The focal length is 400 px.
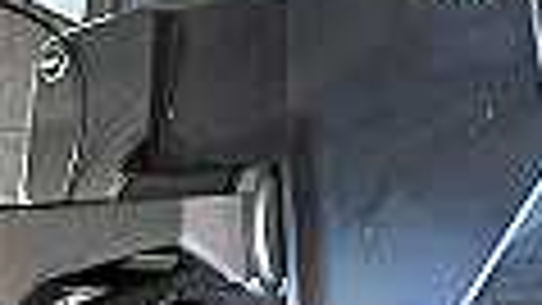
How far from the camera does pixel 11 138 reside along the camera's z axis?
0.96 m

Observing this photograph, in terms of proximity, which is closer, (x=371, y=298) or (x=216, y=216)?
(x=216, y=216)

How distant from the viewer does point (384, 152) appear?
0.41 meters

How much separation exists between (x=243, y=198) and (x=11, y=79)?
0.93 meters

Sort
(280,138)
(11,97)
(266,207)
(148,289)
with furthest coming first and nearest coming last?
(11,97) > (280,138) > (266,207) > (148,289)

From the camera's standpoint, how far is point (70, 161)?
53.3 centimetres

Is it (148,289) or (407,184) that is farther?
(407,184)

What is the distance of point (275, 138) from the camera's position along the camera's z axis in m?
0.47

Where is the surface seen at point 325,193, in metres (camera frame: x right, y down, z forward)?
(0.055, 0.042, 0.418)

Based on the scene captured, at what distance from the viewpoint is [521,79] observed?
0.39 metres

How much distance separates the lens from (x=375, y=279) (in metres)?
0.39

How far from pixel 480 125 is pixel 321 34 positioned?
0.601 ft

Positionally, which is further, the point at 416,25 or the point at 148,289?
the point at 416,25

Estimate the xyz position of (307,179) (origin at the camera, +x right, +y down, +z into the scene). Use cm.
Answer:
(3.7, 2.9, 42.5)

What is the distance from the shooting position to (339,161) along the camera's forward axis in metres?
0.42

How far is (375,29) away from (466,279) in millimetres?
256

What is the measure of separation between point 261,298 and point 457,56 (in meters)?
0.32

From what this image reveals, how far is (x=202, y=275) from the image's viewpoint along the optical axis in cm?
29.5

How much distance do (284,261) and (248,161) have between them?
13.6 centimetres

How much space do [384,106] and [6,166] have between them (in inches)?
38.50

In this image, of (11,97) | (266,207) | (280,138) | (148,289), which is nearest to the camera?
(148,289)

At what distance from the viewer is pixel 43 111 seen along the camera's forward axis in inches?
22.27

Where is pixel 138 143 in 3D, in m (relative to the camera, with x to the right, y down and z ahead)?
(-0.172, -0.012, 0.500)
